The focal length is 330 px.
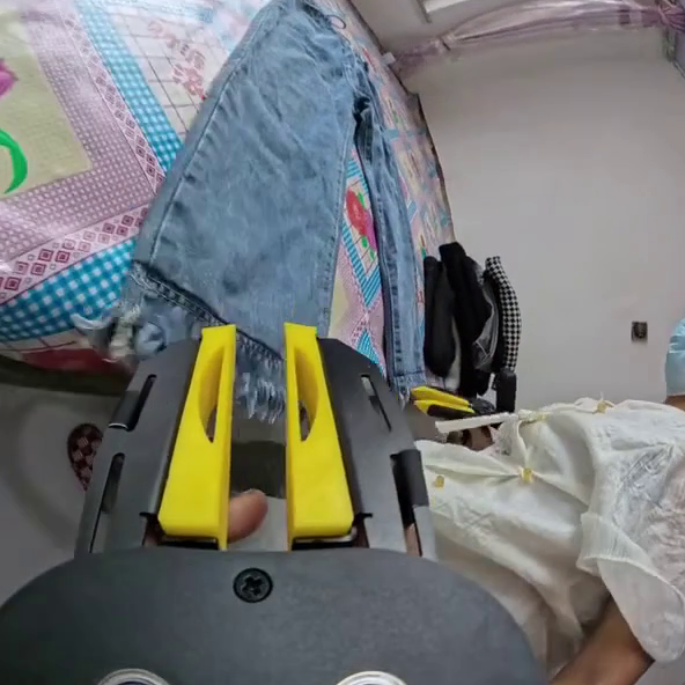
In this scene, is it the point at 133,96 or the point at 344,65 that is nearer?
the point at 133,96

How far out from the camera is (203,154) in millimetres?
233

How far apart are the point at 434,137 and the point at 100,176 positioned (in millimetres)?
2354

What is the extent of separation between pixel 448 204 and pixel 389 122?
0.915 metres

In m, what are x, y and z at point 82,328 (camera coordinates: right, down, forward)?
(-0.148, -0.008, 0.147)

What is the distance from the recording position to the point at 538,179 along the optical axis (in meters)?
1.652

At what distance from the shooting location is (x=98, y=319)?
0.156 metres

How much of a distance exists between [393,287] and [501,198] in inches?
61.59

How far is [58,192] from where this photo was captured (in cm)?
13.0

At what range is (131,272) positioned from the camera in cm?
17.6

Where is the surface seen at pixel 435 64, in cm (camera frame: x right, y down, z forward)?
(73.1, -178.5, 167.6)

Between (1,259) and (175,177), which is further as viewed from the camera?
(175,177)

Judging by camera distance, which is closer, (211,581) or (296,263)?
(211,581)

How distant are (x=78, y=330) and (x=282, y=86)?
447 millimetres

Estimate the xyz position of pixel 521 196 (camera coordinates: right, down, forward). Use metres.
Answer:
(1.092, -0.826, 1.702)

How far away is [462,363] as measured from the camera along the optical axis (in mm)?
1260

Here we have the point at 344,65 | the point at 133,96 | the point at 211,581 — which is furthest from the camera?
the point at 344,65

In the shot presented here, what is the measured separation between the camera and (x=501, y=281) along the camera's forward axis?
117.9cm

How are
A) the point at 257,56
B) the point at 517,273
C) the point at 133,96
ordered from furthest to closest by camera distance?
the point at 517,273
the point at 257,56
the point at 133,96

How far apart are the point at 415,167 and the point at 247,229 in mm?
1394

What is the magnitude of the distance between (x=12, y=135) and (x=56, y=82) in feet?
0.196

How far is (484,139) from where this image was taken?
179.9 cm

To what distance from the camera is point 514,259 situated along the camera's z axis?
1.719 metres
